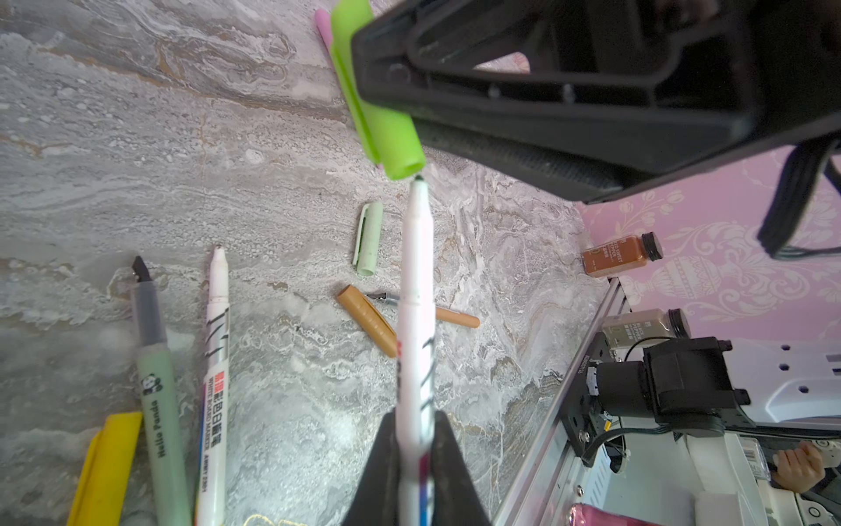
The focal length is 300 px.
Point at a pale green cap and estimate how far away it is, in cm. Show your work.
Location: (368, 239)
Edge pixels: (362, 275), (372, 201)
Span in the image = sqrt((372 - 362)**2 + (275 - 201)**2) = 75 px
Real span ~ 5.7 cm
Distance = focal length * real span / span in the image = 300 * 5.7 / 75 = 22.8 cm
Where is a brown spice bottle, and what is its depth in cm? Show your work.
Location: (621, 254)
Edge pixels: (616, 239), (627, 270)
Span in the image = sqrt((627 - 616)**2 + (270 - 239)**2) = 33 px
Real span ~ 5.1 cm
Distance = focal length * real span / span in the image = 300 * 5.1 / 33 = 46.4 cm
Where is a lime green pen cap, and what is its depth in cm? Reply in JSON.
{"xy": [391, 136], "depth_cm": 7.5}
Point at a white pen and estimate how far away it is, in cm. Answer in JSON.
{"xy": [412, 319], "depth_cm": 7.5}
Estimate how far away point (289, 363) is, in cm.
17.4
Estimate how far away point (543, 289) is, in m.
0.405
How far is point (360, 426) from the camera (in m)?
0.191
